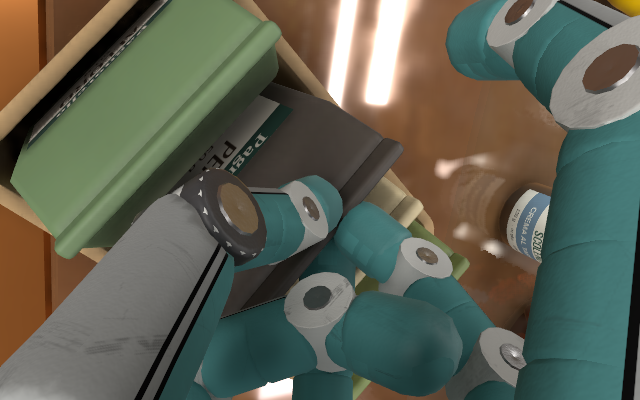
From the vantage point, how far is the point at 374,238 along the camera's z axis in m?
0.133

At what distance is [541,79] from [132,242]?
0.067m

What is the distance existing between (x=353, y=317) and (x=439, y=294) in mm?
36

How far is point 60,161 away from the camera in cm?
14.0

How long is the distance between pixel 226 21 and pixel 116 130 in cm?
4.7

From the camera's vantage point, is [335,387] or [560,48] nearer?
[560,48]

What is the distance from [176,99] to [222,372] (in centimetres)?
8.0

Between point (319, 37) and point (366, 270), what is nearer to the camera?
point (366, 270)

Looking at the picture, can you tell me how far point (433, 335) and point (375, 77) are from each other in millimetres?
224

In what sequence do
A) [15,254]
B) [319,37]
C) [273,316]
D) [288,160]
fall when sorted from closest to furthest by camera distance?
[273,316] < [288,160] < [15,254] < [319,37]

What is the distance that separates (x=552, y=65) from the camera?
0.071m

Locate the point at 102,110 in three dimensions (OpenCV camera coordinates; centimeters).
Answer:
(-6.7, -2.7, 14.3)

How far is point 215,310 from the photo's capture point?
0.066 metres

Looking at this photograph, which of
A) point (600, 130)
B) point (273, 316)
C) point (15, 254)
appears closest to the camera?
point (600, 130)

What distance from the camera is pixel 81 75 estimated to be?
204mm

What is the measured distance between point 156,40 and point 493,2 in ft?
0.331

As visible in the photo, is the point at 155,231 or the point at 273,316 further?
the point at 273,316

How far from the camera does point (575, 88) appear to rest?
0.063 metres

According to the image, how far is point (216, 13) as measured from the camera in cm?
14.4

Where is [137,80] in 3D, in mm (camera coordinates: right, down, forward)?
(-56, -37, 143)

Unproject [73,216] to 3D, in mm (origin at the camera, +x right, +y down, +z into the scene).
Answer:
(-71, 5, 134)

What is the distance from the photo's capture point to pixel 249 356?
99 mm

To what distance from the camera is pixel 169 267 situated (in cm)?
6.2
